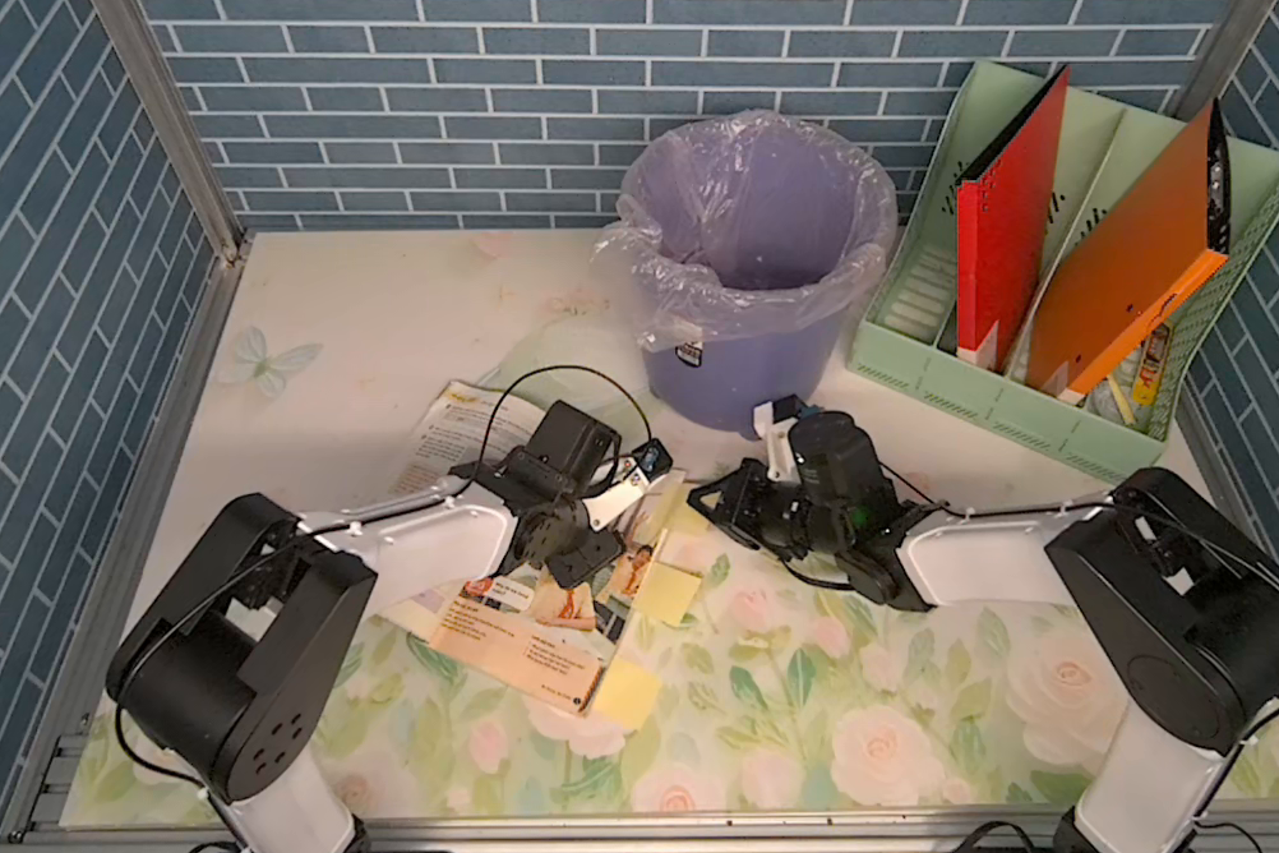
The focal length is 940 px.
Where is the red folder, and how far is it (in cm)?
(1007, 202), 90.4 cm
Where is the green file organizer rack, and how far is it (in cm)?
(1056, 267), 114.9 cm
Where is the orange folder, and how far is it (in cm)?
(1167, 226), 79.8 cm
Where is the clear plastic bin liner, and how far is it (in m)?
(732, 220), 1.023 m
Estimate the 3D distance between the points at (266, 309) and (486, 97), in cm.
38.0
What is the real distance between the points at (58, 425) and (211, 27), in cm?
45.1
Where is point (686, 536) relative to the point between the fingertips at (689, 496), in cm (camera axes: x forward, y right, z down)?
-0.3, -0.4, 4.0
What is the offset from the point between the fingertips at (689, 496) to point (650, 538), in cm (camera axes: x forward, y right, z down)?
0.9, -3.9, 4.4
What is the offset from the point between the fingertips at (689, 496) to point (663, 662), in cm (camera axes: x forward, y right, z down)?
-5.5, -2.8, 14.5
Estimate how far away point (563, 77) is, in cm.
108.6
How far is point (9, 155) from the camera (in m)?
0.840
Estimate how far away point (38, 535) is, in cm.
87.8
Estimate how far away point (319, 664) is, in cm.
47.6
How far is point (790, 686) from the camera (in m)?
0.867
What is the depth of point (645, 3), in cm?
101.1
